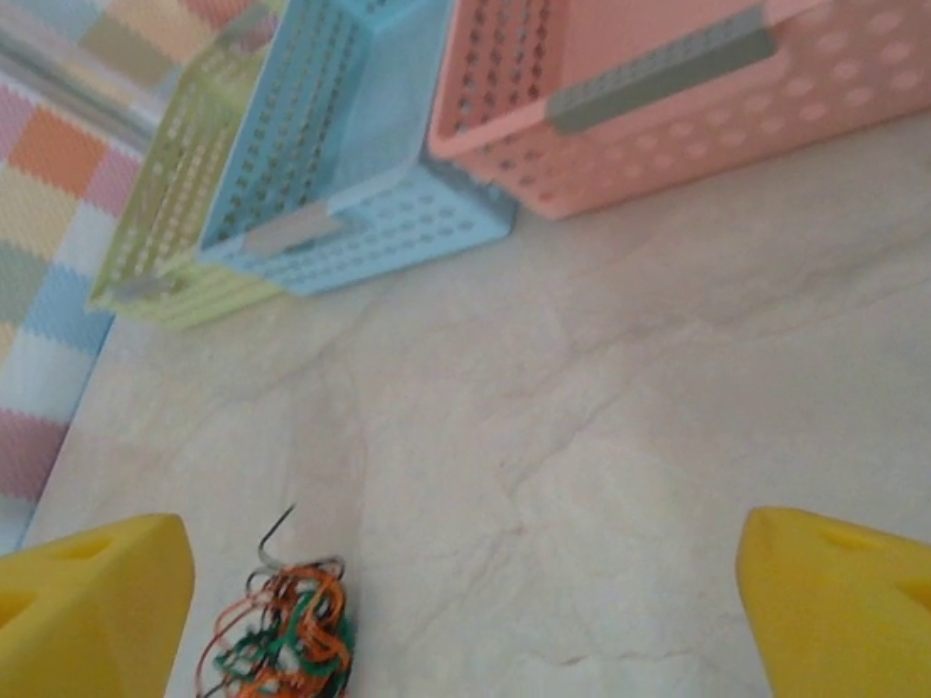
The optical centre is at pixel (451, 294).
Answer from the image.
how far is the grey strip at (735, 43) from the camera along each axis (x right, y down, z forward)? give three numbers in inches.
(3.5, -3.1, 8.0)

